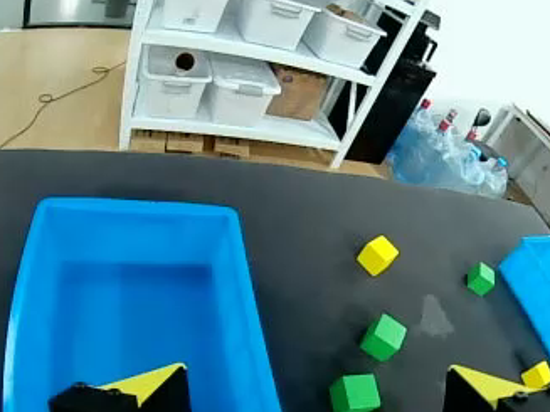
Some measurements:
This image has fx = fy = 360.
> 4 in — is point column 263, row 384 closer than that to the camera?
No
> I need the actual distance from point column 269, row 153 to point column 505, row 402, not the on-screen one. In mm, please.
1806
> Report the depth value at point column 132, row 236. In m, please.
0.283
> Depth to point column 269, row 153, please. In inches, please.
72.3
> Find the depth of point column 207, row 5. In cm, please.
123.9
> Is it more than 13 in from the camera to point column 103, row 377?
No
